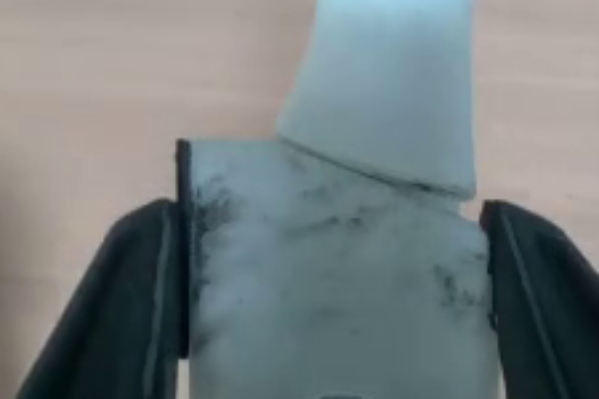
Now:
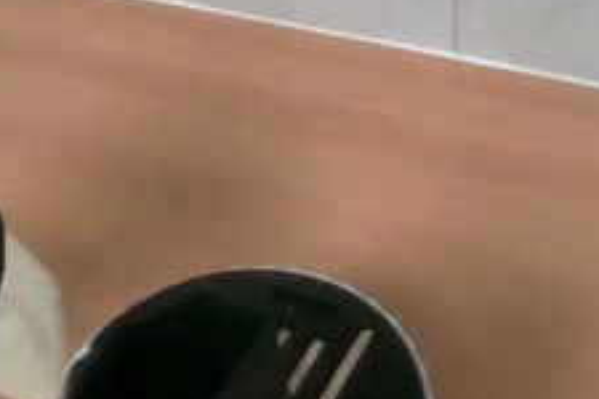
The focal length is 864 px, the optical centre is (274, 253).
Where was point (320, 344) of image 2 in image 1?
out of view
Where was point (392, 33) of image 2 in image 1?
out of view
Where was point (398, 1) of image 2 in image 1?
out of view
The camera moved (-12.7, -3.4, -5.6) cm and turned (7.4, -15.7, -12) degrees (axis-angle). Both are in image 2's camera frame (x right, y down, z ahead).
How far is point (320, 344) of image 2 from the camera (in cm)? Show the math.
In image 1: out of view, so can't triangulate
Estimated depth ≈ 34.3 cm
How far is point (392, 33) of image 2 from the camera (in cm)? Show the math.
In image 1: out of view, so can't triangulate
Estimated depth ≈ 76.7 cm
